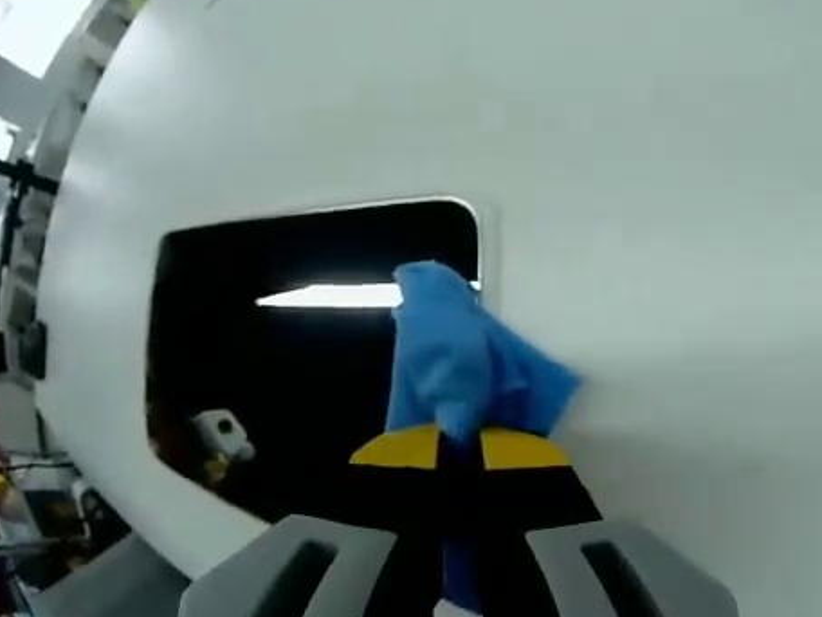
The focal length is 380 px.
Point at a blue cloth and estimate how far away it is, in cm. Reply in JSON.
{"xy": [465, 374], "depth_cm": 10.5}
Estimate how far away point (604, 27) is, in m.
0.15
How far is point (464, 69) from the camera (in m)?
0.17
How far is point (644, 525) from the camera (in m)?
0.10
